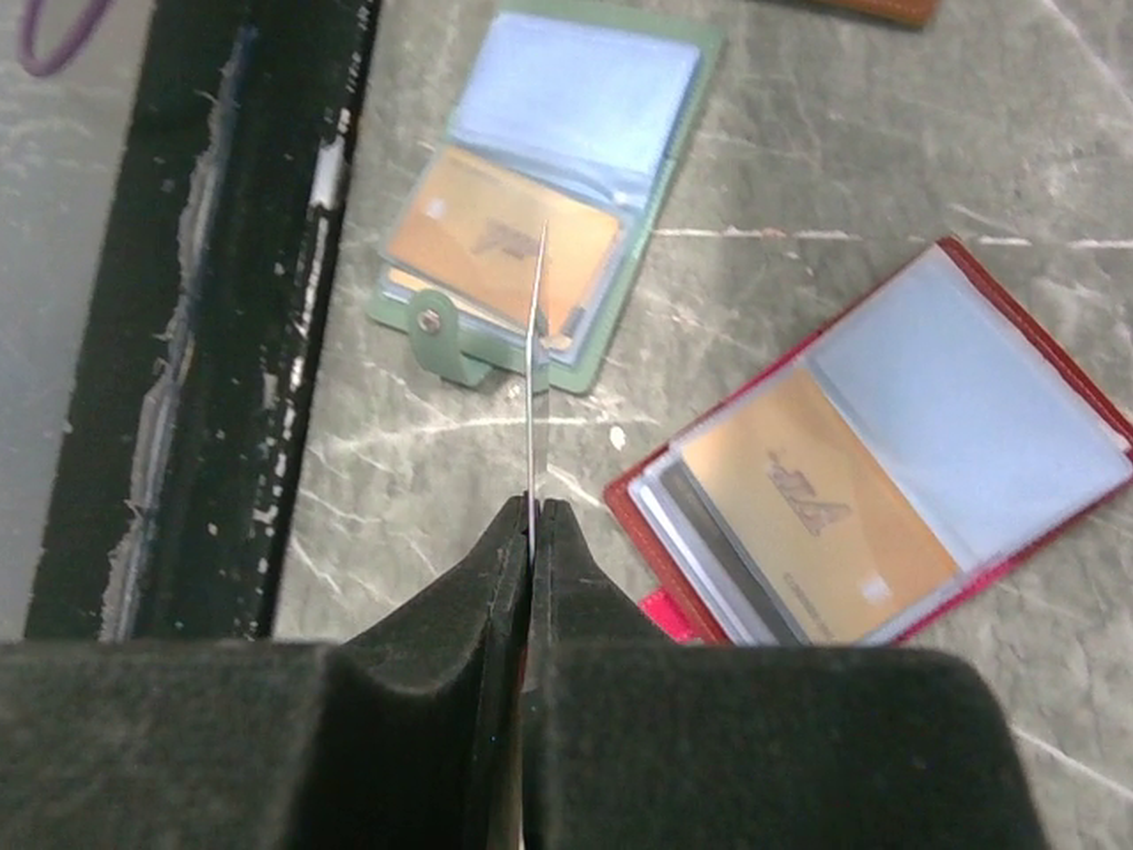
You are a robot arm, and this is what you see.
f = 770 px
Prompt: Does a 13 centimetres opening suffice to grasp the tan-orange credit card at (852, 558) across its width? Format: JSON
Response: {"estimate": true}

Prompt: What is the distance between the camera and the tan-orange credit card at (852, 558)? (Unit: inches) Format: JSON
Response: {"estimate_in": 10.2}

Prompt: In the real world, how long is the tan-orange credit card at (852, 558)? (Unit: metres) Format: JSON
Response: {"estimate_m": 0.087}

